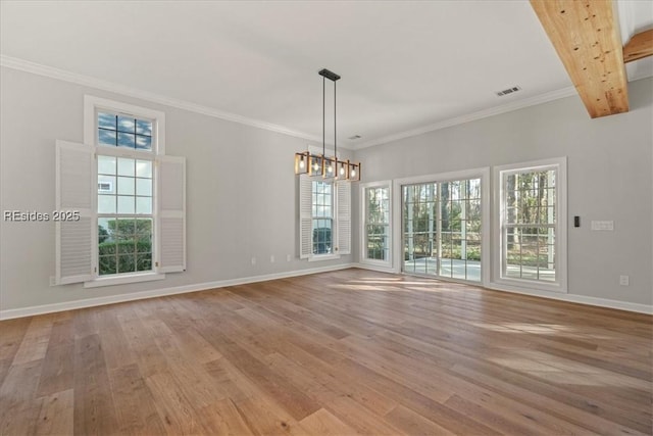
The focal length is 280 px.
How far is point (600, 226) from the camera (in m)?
3.902
